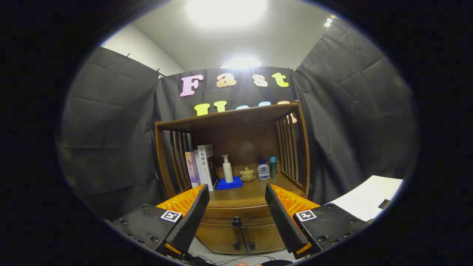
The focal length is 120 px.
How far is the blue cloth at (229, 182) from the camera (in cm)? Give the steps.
Physical size ≈ 12.9 cm
Endpoints: (216, 185), (241, 180)
Apparent size = sqrt((241 - 216)^2 + (185 - 180)^2) = 25 px
Distance = focal length * physical size / apparent size = 120 * 12.9 / 25 = 61.9 cm
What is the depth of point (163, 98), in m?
1.09
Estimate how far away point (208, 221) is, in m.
0.36
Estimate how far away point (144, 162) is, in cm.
75.7
